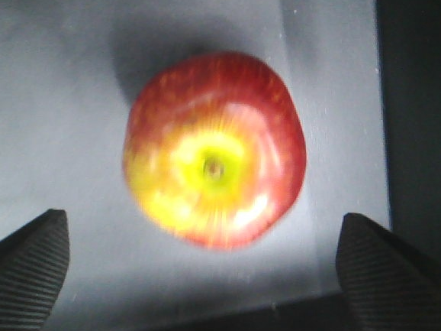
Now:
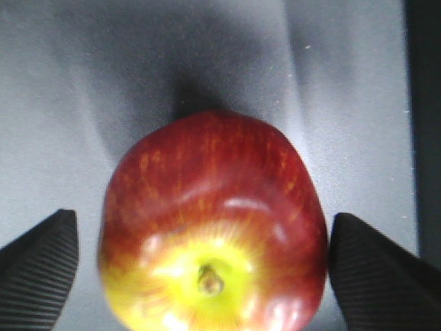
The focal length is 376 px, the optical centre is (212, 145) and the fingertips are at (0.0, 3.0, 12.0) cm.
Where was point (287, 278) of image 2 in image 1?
[272, 167]
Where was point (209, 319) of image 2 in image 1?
[212, 197]
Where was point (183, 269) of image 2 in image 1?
[193, 156]
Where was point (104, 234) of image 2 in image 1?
[131, 134]
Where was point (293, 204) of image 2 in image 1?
[277, 109]
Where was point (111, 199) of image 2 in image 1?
[137, 107]
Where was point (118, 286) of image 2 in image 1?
[142, 171]
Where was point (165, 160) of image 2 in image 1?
[180, 75]
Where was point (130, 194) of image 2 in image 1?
[153, 100]
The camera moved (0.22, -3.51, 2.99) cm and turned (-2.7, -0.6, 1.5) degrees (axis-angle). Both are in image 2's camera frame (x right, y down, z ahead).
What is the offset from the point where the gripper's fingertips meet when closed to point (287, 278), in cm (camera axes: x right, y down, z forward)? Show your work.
Same point in image 1: (272, 167)
Lens distortion: small
Corrected for the turn = (272, 167) rotated by (2.7, 0.6, -1.5) degrees = (276, 148)
Shift in y = 148 - 278 = -130 px
Pixels from centre = 148 - 145 = 3 px
Depth = (focal length * move down - pixels from centre * move ahead) / shift = (376 * (-3.51) - 3 * 2.99) / (-130) = (-1319.76 - 8.97) / (-130) = -1328.73 / (-130) = 10.2 cm
Right of the camera = (x - centre x) * depth / focal length = (287 - 212) * 10.2 / 376 = 2.0 cm
Down from the camera = (y - centre y) * depth / focal length = (278 - 145) * 10.2 / 376 = 3.6 cm
From the fingertips = (right, down, depth) - fingertips = (2.0, 3.6, 10.2) - (0.0, 3.0, 12.0) = (2.0, 0.6, -1.8) cm
Would the fingertips close on that exact spot? yes
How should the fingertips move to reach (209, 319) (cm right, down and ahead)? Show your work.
Same point in image 1: (212, 197)
Lens distortion: small
Corrected for the turn = (212, 197) rotated by (2.7, 0.6, -1.5) degrees = (217, 179)
Shift in y = 179 - 319 = -140 px
Pixels from centre = 179 - 145 = 34 px
Depth = (focal length * move down - pixels from centre * move ahead) / shift = (376 * (-3.51) - 34 * 2.99) / (-140) = (-1319.76 - 101.66) / (-140) = -1421.42 / (-140) = 10.2 cm
Right of the camera = (x - centre x) * depth / focal length = (209 - 212) * 10.2 / 376 = -0.1 cm
Down from the camera = (y - centre y) * depth / focal length = (319 - 145) * 10.2 / 376 = 4.7 cm
From the fingertips = (right, down, depth) - fingertips = (-0.1, 4.7, 10.2) - (0.0, 3.0, 12.0) = (-0.1, 1.7, -1.8) cm
Would the fingertips close on that exact spot? yes
